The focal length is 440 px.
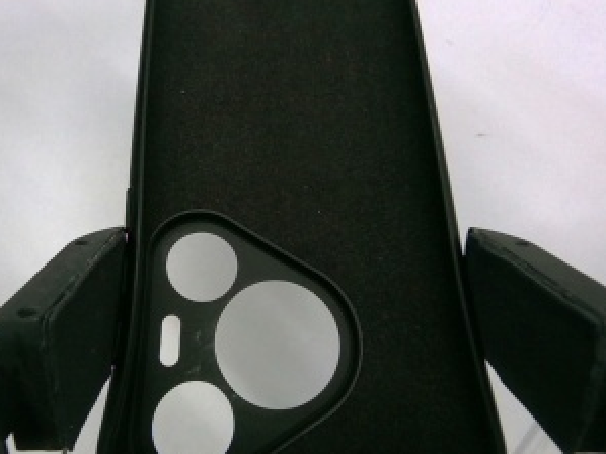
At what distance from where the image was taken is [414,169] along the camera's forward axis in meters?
0.099

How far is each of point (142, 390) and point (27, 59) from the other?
24.6 centimetres

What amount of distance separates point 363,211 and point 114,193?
0.538 feet

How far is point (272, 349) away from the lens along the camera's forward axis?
19.7 centimetres

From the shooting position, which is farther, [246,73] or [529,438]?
[529,438]

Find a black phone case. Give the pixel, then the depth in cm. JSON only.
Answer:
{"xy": [282, 165], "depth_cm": 9.7}

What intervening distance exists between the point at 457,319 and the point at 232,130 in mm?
61

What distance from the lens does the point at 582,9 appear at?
1.000 feet

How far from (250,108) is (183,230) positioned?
33mm

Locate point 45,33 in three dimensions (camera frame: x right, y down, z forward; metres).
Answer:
(-0.157, -0.118, 0.251)

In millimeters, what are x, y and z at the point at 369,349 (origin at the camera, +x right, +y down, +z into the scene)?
(12, 23, 85)

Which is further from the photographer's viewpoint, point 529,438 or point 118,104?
point 118,104

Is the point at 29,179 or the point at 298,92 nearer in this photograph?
the point at 298,92

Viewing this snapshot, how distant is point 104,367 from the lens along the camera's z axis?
74mm

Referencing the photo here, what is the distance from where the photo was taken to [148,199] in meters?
0.089

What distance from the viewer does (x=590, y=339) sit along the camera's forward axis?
66 mm

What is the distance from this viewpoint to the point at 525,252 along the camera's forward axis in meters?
0.083

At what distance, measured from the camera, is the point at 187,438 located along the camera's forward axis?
17.9 cm
